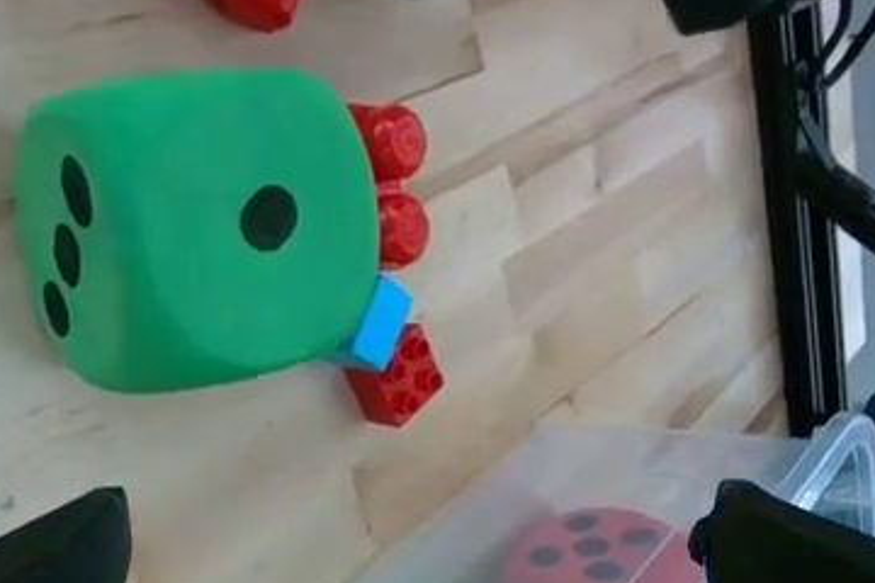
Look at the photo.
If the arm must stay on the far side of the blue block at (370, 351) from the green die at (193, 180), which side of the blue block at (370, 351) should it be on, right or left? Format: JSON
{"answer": "right"}
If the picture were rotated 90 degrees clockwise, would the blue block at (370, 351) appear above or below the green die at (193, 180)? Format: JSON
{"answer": "below"}
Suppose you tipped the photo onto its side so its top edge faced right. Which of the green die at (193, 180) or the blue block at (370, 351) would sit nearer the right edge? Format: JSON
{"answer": "the green die"}
